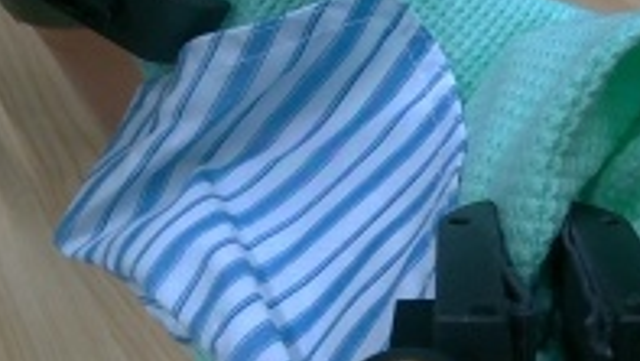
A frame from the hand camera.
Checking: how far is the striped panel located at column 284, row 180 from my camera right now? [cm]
around 15.5 centimetres
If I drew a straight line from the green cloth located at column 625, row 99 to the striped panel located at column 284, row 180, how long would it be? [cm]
around 7.7 centimetres
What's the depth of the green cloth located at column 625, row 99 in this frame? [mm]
around 100 millimetres
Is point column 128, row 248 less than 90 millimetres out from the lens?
no
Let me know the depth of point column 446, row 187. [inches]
around 5.3 inches
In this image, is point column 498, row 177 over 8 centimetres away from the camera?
yes
